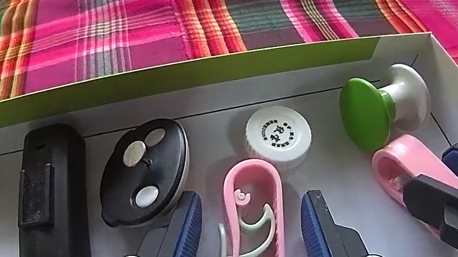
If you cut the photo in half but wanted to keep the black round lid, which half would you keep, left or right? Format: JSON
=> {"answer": "left"}
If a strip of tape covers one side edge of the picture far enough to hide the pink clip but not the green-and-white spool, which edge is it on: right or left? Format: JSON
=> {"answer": "left"}
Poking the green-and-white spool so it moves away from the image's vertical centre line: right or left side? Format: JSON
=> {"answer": "left"}
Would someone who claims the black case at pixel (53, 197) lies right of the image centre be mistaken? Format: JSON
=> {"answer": "yes"}
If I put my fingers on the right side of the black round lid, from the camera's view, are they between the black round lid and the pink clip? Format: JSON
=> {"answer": "yes"}
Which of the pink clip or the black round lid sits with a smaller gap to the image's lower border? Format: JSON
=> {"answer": "the pink clip"}
